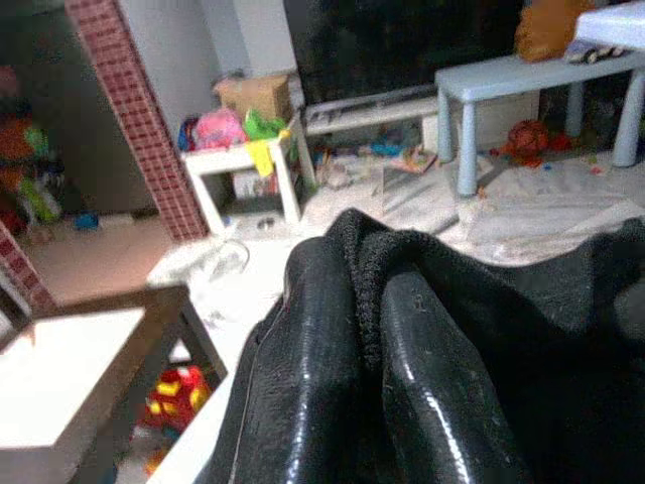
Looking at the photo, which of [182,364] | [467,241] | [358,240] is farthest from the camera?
[467,241]

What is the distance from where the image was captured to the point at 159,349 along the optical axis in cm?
69.3

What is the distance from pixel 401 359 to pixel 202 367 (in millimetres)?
890

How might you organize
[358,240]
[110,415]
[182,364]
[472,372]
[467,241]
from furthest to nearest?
[467,241], [182,364], [110,415], [358,240], [472,372]

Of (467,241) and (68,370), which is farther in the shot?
(467,241)

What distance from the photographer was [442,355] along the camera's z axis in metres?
0.061

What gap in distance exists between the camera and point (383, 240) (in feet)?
0.273

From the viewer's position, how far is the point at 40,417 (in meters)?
0.600

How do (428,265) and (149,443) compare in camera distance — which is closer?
(428,265)

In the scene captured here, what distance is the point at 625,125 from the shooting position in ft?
4.826

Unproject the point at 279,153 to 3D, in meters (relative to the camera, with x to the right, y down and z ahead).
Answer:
(-0.178, -0.338, 1.573)

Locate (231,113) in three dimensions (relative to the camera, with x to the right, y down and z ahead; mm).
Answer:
(-369, -501, 1592)

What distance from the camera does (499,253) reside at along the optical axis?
128.2 centimetres

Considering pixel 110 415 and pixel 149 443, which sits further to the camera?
pixel 149 443

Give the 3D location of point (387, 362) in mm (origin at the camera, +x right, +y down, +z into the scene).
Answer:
(9, 19, 63)

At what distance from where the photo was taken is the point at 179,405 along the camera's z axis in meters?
0.912

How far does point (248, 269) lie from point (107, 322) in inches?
28.59

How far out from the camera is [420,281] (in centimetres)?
7.6

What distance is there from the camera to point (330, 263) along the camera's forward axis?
0.078 metres

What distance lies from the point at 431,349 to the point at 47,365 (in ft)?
2.735

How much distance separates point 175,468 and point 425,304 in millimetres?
242

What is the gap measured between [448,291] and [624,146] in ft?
5.890

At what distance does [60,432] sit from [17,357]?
10.71 inches
